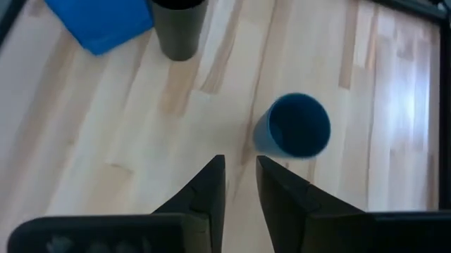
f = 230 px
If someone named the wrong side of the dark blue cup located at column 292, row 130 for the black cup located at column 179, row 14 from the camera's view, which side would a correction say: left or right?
left

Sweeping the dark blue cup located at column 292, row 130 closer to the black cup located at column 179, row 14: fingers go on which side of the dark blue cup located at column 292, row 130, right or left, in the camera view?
right

